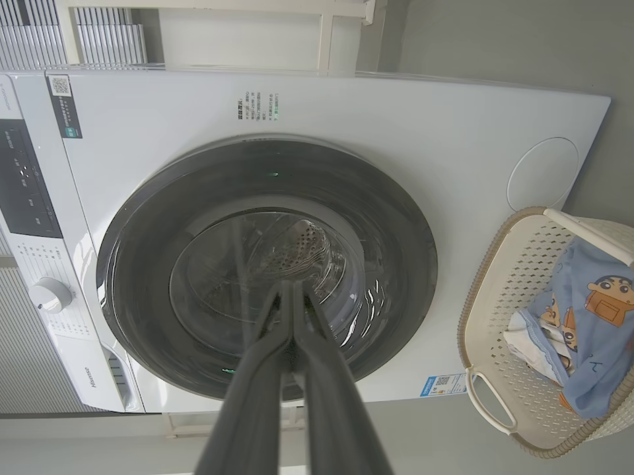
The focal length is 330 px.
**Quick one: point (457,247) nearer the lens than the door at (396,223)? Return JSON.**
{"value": false}

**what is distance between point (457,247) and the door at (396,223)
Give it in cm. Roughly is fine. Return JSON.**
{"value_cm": 15}

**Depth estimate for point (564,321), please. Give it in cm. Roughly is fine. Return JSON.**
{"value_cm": 40}

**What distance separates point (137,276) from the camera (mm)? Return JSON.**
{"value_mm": 407}

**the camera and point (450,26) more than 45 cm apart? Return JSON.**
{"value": true}

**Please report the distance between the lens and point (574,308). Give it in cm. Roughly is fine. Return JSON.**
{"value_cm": 38}

